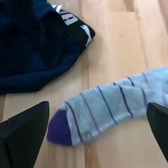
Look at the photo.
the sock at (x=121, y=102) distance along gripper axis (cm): 9
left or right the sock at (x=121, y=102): right
